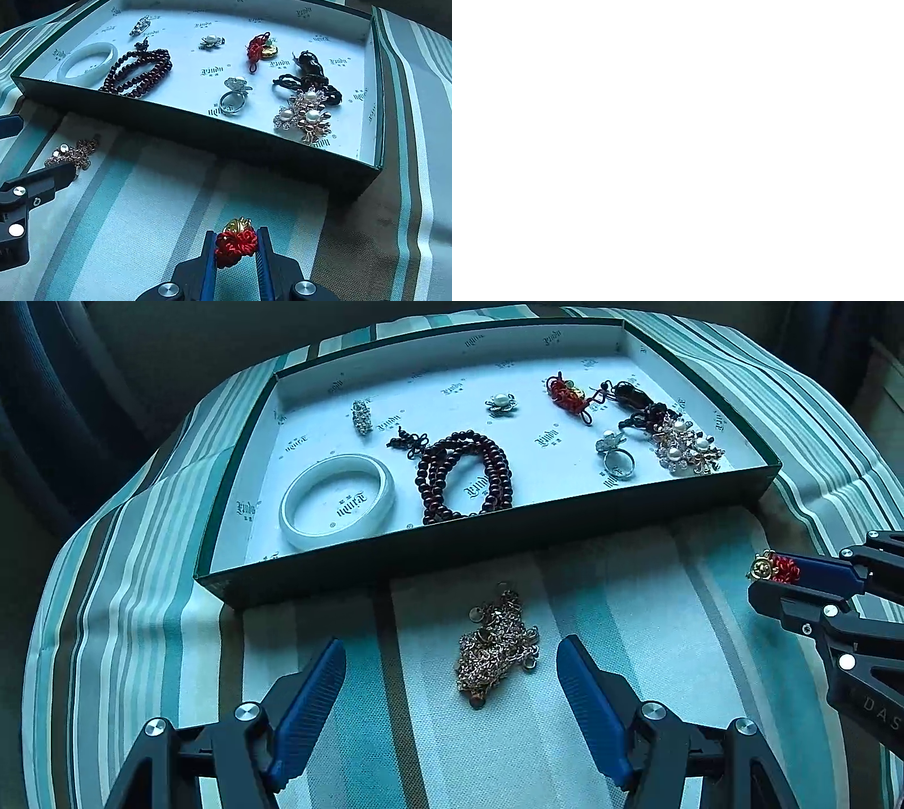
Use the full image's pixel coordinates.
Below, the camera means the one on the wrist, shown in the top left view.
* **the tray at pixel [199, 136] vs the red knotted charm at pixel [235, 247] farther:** the tray
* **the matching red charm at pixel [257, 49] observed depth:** 21.6cm
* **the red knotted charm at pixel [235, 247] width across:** 1.8cm
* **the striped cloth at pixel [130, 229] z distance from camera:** 14.5cm
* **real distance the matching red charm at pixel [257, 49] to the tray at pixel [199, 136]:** 11.2cm
